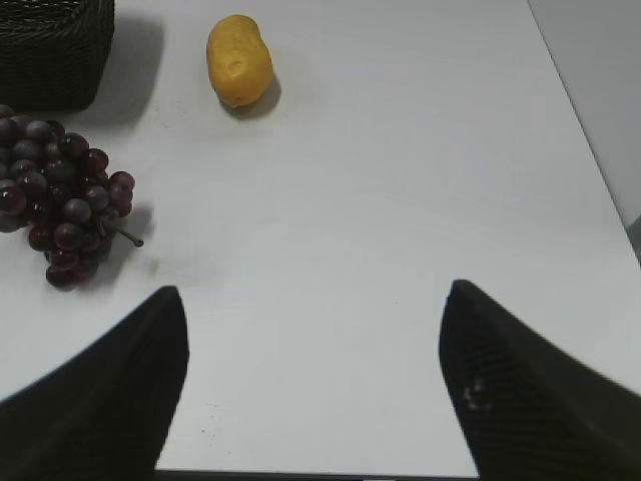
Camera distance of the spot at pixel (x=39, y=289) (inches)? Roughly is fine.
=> 14 inches
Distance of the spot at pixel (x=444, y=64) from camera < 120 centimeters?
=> yes
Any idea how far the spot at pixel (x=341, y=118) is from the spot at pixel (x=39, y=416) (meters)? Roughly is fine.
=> 0.42 meters
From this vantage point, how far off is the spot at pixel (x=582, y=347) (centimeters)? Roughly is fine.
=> 34 centimeters
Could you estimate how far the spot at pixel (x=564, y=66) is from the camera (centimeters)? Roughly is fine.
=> 51 centimeters
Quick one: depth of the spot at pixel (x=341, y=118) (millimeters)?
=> 463 millimeters
